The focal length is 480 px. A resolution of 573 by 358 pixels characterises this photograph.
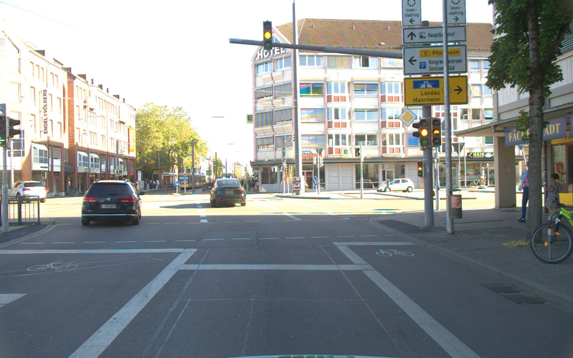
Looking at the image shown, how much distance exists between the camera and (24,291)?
627 cm

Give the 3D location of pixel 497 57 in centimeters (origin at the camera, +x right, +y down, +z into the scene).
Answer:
(546, -299, 1276)

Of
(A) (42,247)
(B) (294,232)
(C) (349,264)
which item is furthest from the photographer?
(B) (294,232)

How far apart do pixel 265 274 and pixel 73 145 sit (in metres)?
73.2

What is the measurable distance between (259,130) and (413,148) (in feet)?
63.6

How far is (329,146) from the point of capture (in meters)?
58.5

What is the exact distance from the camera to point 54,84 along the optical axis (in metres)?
65.8

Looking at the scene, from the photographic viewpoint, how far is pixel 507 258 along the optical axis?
8.48 meters

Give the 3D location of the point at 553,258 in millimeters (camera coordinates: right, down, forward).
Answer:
(4439, 1335, 8155)

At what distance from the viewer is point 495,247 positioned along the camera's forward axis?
32.1 ft

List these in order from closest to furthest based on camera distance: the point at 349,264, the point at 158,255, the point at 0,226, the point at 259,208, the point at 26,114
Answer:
1. the point at 349,264
2. the point at 158,255
3. the point at 0,226
4. the point at 259,208
5. the point at 26,114

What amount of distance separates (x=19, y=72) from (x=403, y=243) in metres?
59.8

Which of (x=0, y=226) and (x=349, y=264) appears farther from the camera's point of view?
(x=0, y=226)

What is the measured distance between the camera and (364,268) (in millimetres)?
8037

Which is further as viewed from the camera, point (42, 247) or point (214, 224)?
point (214, 224)

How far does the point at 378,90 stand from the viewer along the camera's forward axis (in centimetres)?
5962

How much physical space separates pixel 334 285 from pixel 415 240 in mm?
5547

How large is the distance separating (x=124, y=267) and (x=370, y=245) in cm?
532

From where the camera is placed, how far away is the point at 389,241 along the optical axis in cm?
1147

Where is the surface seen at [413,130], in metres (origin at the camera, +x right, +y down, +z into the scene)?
(15.29, -5.45, 60.08)

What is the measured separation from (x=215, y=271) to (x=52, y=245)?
5087 mm

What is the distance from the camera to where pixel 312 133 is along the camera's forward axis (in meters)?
58.0

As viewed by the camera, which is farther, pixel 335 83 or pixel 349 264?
pixel 335 83
